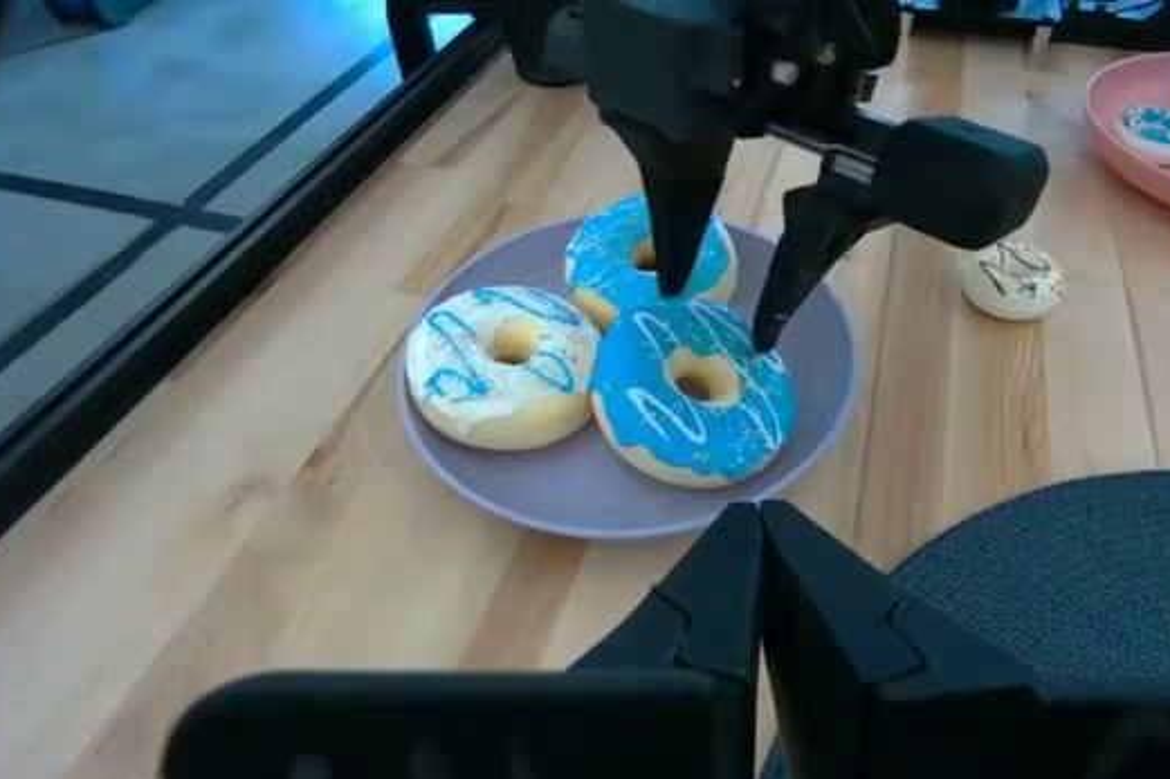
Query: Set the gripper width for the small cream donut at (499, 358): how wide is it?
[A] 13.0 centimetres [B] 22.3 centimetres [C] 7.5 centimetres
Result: C
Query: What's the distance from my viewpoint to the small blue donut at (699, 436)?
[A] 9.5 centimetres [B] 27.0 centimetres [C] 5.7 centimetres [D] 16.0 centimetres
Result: B
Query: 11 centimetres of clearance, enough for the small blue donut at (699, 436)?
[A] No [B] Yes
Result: B
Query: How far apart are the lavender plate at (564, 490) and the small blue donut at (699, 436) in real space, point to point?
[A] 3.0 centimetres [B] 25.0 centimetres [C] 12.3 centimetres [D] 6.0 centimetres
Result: D
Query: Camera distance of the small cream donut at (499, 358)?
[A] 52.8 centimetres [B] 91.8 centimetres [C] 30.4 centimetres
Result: C
